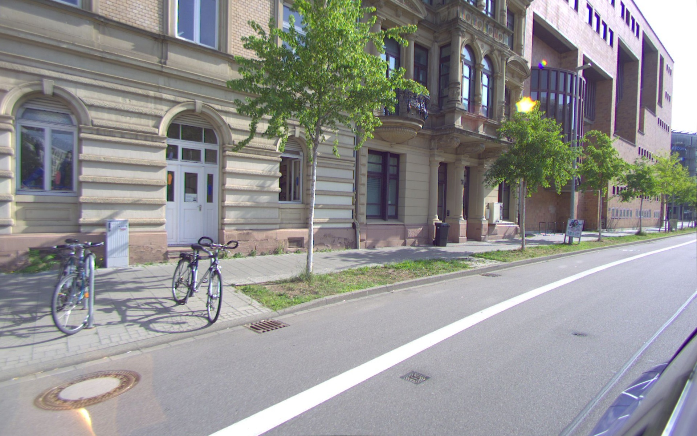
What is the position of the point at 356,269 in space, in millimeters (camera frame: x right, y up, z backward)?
(313, -1322, -8984)

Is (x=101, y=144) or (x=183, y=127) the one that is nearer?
(x=101, y=144)

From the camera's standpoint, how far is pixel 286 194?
12423 mm

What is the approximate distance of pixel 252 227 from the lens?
33.8 ft

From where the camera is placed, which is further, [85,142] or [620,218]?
[620,218]

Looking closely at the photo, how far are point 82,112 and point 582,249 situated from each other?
1793 centimetres

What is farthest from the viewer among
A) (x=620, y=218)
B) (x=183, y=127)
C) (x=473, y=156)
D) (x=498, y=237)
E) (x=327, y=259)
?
(x=620, y=218)

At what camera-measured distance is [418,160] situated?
14447 millimetres

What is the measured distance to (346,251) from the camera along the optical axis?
11.6 m

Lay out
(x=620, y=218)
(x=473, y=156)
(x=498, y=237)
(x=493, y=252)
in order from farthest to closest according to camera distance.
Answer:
(x=620, y=218) > (x=498, y=237) > (x=473, y=156) > (x=493, y=252)

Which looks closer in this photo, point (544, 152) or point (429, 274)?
point (429, 274)

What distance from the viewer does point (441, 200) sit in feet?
54.9

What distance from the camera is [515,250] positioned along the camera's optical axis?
543 inches

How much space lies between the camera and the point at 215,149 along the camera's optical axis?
10.1 metres

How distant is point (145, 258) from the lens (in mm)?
8473

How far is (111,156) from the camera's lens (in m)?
8.04

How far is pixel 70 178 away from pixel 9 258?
202 centimetres

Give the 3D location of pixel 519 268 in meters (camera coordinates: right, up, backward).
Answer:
(5.20, -1.55, -10.64)

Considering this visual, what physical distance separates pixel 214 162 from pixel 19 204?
4.30 meters

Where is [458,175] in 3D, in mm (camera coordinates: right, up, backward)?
(5156, 1658, -16252)

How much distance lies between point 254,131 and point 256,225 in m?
2.88

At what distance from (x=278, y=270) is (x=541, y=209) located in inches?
878

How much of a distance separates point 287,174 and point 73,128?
19.8ft
